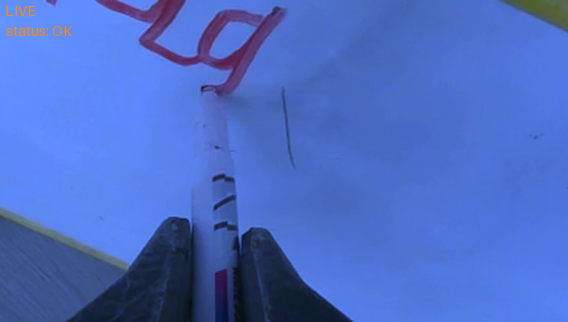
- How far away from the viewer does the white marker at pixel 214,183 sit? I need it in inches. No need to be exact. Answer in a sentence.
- The white marker at pixel 214,183 appears at a camera distance of 6 in.
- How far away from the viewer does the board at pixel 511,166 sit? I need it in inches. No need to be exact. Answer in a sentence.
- The board at pixel 511,166 has a depth from the camera of 7 in.
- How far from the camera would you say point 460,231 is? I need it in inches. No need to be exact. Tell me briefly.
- The picture puts point 460,231 at a depth of 8 in.
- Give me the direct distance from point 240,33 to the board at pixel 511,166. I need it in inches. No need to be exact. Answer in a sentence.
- The real-world distance between point 240,33 and the board at pixel 511,166 is approximately 3 in.
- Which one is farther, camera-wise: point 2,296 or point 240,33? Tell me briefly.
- For point 2,296 versus point 240,33, the deeper object is point 2,296.
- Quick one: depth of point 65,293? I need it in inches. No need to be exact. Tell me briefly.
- Point 65,293 lies at roughly 13 in from the camera.
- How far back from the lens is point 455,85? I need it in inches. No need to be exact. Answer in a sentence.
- Relative to the camera, point 455,85 sits at a depth of 6 in.
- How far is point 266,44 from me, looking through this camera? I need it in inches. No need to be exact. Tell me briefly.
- Point 266,44 has a depth from the camera of 6 in.
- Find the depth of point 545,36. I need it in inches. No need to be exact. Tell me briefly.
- In camera coordinates, point 545,36 has a depth of 6 in.
